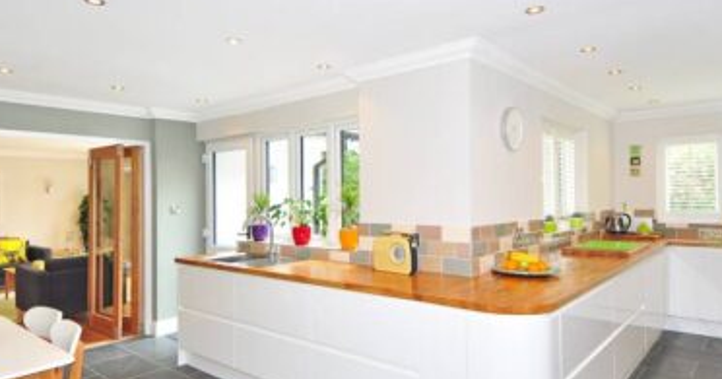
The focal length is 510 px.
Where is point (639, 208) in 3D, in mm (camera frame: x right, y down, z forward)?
(2894, 208, 5245)

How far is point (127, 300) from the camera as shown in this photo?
5.31 m

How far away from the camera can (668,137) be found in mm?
5124

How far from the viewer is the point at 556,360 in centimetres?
216

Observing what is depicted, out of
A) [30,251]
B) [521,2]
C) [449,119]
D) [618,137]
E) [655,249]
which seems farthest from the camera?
[30,251]

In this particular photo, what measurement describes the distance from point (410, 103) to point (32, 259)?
706cm

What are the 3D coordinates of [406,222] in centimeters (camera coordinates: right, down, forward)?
(30, 22, 335)

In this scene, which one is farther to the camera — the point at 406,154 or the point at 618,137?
the point at 618,137

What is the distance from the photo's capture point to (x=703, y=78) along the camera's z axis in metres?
3.93

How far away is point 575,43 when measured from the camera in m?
3.09

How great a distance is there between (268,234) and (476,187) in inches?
84.6

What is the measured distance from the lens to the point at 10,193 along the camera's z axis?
8760mm

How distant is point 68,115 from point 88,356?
217 cm

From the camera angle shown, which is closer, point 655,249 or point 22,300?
point 655,249

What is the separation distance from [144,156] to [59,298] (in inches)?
76.6

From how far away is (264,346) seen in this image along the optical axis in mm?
3248

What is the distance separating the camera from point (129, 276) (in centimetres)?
527

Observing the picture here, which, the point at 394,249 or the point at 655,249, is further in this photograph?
the point at 655,249

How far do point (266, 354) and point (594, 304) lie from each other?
1.97 m

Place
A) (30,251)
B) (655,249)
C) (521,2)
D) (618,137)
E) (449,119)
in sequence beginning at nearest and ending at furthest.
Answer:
(521,2)
(449,119)
(655,249)
(618,137)
(30,251)

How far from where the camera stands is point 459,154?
307 centimetres

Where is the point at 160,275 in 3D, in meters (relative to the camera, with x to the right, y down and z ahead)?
(-2.01, 0.87, 5.16)

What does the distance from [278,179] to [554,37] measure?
2.79 meters
